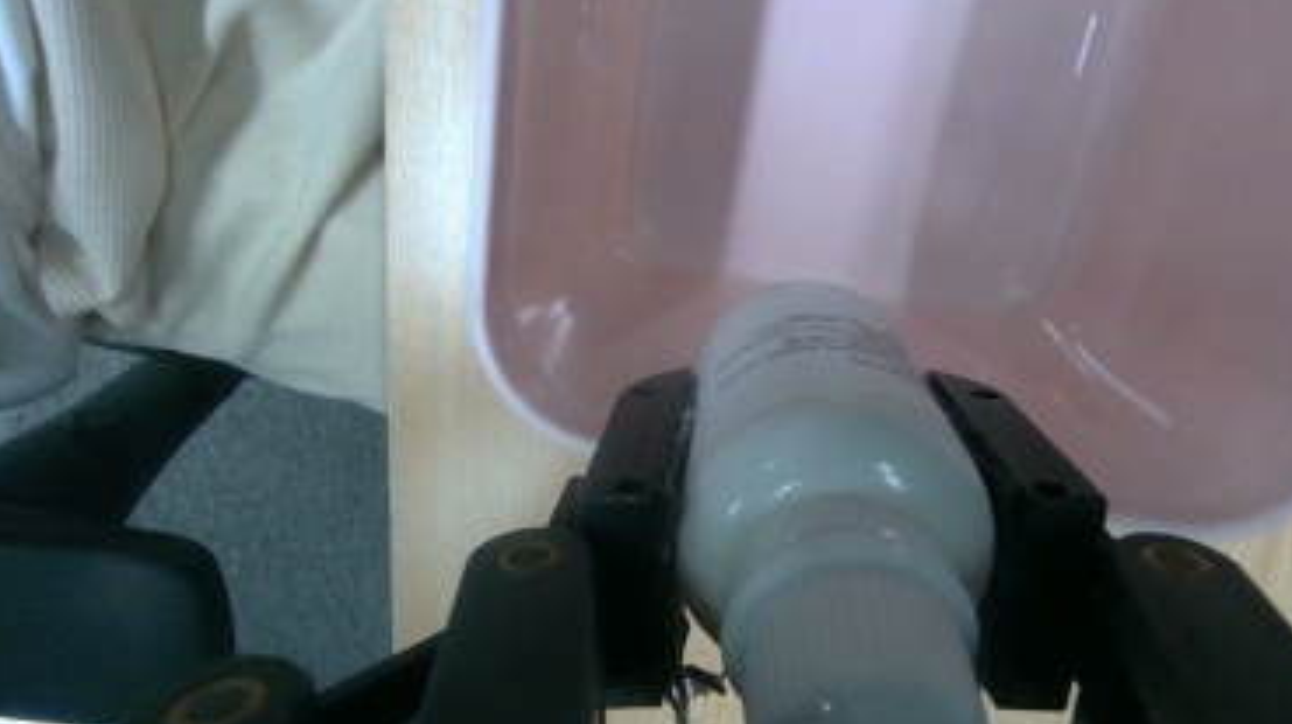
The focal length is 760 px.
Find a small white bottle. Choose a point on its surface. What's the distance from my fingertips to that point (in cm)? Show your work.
Where the fingertips would meet: at (790, 446), depth: about 11.2 cm
Small white bottle: at (838, 526), depth: about 6.8 cm
Ahead = object depth - fingertip depth = 6.8 - 11.2 = -4.4 cm
Right of the fingertips: about 0.1 cm
Down from the fingertips: about 0.5 cm
Straight-line distance = sqrt(ahead^2 + right^2 + down^2) = sqrt((-4.4)^2 + 0.1^2 + 0.5^2) = 4.4 cm
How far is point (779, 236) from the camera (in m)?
0.24
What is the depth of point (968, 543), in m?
0.07
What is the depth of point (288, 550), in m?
0.99
